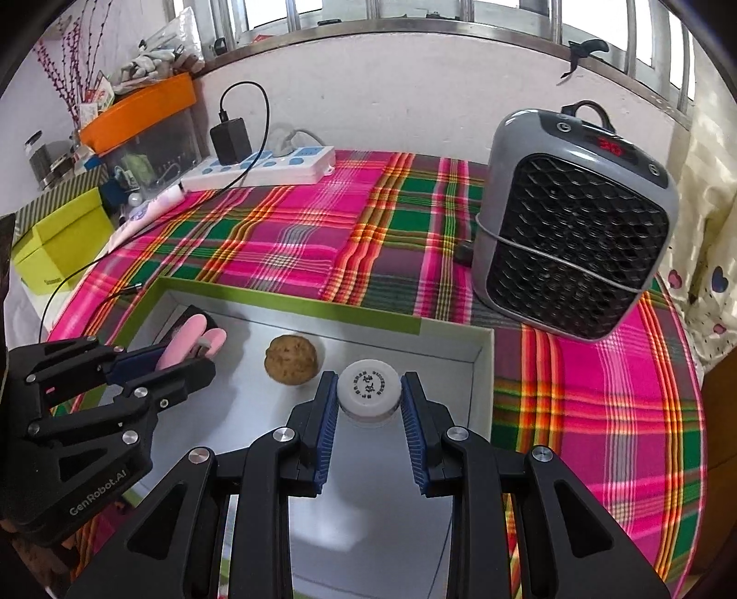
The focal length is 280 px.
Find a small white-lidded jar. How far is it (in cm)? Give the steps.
Location: (369, 387)
Edges: (368, 359), (368, 425)
Span in the image = 425 - 359 = 66 px
True span ~ 2.7 cm
Depth = focal length * true span / span in the image = 280 * 2.7 / 66 = 11.5 cm
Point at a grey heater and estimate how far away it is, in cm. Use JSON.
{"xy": [576, 219], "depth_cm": 10.2}
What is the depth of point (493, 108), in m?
0.311
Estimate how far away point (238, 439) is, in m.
0.136
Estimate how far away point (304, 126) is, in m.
0.418
